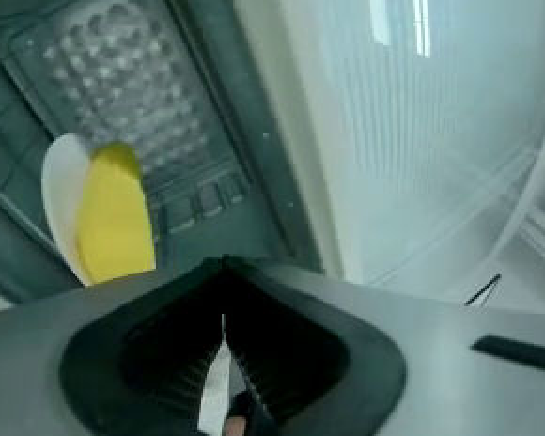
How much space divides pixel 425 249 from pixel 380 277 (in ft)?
0.741

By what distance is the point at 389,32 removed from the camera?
404 millimetres

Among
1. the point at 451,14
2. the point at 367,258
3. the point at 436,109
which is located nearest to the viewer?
the point at 451,14

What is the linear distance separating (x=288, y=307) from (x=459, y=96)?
2.471 feet

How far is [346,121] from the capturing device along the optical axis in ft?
1.656

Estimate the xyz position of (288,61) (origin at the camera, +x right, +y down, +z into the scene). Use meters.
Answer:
(0.008, -0.061, 0.102)

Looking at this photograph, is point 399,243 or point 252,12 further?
point 399,243

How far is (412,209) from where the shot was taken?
861 millimetres

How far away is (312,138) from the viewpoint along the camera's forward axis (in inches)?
5.27

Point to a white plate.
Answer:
(59, 186)

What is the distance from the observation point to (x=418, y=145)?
2.146 feet

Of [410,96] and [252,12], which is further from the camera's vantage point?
[410,96]

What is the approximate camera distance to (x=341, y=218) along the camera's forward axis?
0.615ft

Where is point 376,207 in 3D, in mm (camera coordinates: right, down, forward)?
(270, -19, 757)

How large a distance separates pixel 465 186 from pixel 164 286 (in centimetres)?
113.7

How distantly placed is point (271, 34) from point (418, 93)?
22.18 inches

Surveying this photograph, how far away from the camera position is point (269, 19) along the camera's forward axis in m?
0.088

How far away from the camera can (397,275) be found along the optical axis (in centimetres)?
123.2
